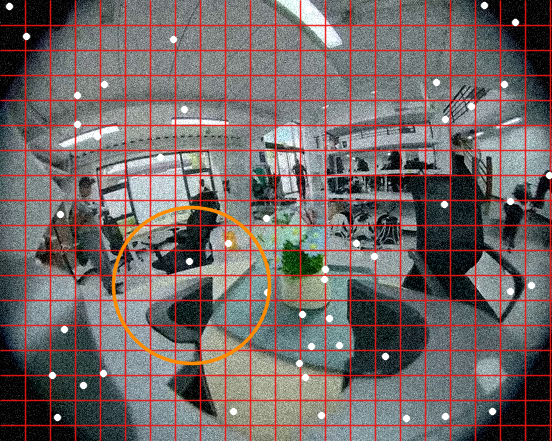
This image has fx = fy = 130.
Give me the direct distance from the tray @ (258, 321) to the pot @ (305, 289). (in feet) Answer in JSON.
{"result_ft": 0.4}
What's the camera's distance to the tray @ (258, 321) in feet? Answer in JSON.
{"result_ft": 0.7}
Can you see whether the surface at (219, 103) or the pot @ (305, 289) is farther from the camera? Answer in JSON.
{"result": "surface at (219, 103)"}
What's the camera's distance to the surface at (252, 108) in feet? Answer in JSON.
{"result_ft": 8.1}
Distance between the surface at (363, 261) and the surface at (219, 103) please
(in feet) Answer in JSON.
{"result_ft": 11.9}
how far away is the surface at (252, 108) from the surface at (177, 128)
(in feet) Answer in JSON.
{"result_ft": 6.6}
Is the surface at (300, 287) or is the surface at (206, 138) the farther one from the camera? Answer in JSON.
{"result": "surface at (206, 138)"}
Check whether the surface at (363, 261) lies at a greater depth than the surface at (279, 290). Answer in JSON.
{"result": true}
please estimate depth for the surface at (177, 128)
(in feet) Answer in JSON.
{"result_ft": 8.0}
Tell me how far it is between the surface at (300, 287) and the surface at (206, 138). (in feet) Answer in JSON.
{"result_ft": 15.8}
